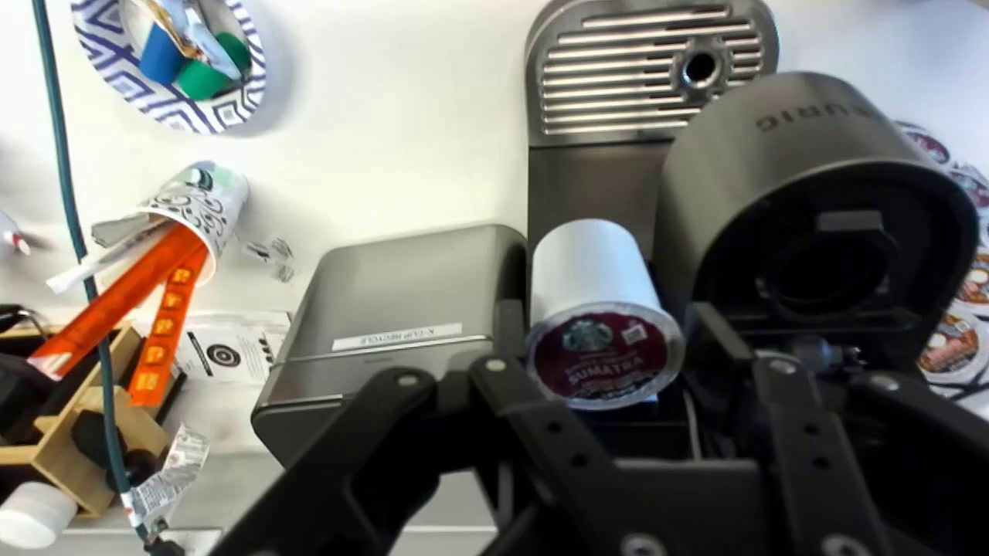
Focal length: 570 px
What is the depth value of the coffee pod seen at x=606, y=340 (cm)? 16.4 centimetres.
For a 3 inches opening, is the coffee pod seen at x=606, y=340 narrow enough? Yes.
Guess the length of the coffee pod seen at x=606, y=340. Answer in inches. 2.4 inches.
